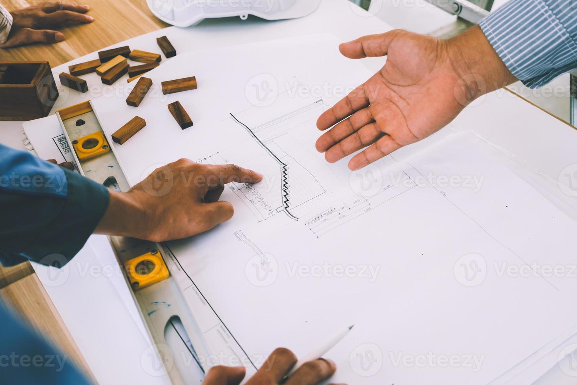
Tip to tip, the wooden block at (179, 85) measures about 0.049 m.
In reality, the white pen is 0.009 m wide.
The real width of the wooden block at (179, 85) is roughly 0.018 m.
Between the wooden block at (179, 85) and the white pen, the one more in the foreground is the white pen.
